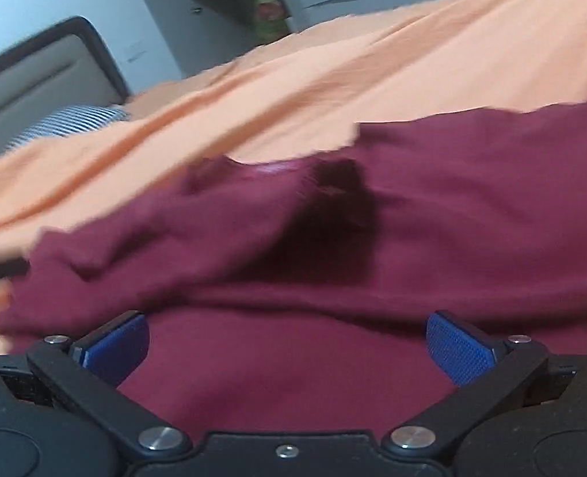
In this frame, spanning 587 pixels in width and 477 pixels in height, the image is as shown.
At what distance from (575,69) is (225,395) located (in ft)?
1.227

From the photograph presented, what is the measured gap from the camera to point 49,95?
5.517ft

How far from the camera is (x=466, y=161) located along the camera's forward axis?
26.1 cm

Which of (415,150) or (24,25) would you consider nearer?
(415,150)

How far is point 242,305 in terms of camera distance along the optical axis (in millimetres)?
233

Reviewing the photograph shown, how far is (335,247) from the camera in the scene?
24.7 cm

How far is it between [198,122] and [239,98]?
0.071 m

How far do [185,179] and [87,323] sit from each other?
162mm

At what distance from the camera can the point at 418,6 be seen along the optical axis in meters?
1.191

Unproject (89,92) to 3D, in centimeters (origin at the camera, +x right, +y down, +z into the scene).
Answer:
(-100.4, -70.1, 185.5)

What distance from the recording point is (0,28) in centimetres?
162.9

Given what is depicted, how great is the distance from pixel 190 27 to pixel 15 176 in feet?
7.591

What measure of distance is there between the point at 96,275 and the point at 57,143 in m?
0.785

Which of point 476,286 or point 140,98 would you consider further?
point 140,98

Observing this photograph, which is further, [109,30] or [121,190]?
[109,30]

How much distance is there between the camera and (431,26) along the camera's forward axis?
1.601 ft

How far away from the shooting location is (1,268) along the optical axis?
0.220 m

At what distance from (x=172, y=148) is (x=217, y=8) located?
289.2 cm

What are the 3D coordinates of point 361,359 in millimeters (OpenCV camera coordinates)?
(31, 55, 190)

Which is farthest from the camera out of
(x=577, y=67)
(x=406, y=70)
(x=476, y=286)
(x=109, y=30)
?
(x=109, y=30)

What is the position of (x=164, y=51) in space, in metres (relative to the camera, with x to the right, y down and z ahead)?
(-0.850, -1.215, 2.537)

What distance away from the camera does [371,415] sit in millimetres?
168

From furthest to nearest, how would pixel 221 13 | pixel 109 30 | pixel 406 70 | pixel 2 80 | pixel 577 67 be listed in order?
1. pixel 221 13
2. pixel 109 30
3. pixel 2 80
4. pixel 406 70
5. pixel 577 67
